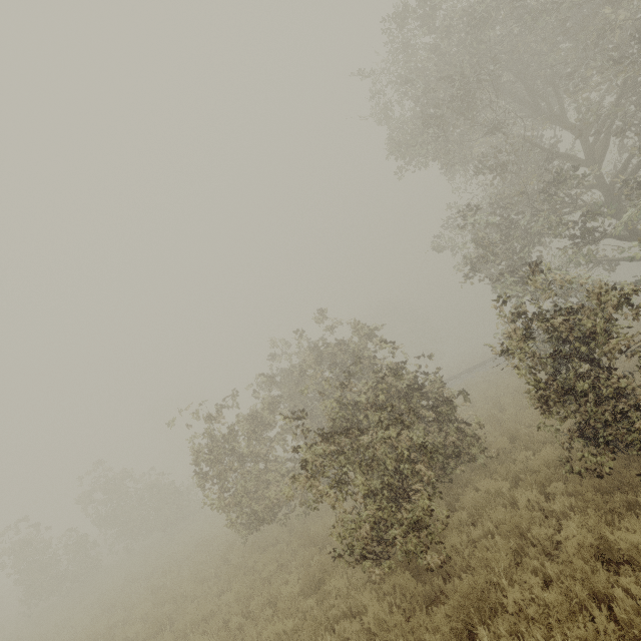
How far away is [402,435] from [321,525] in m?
6.51

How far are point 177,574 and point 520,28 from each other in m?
24.7

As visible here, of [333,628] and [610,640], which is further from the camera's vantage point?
[333,628]

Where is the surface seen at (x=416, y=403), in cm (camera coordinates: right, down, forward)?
(285, 247, 956)

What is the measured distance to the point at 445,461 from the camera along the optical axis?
357 inches

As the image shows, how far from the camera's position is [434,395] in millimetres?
9781

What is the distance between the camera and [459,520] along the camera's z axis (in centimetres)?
779

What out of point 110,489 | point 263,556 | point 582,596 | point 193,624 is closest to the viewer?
point 582,596

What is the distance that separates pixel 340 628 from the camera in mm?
6023

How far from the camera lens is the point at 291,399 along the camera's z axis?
48.6 feet

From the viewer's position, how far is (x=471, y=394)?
66.7 feet

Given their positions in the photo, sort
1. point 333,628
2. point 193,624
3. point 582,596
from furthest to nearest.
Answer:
point 193,624 → point 333,628 → point 582,596

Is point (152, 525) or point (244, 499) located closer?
point (244, 499)

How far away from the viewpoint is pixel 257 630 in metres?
7.20

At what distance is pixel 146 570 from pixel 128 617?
4.69m

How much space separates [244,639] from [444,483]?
20.0 feet

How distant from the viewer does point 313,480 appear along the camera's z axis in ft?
21.0

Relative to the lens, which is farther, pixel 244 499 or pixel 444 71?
pixel 444 71

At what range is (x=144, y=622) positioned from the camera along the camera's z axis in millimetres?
10180

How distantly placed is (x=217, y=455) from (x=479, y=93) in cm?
1679

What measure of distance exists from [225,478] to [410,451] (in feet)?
21.1

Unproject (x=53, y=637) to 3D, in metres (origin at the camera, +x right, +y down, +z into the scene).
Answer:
(-11.33, 13.45, 13.60)

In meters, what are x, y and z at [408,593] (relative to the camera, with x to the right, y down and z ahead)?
(1.57, 4.88, 5.73)
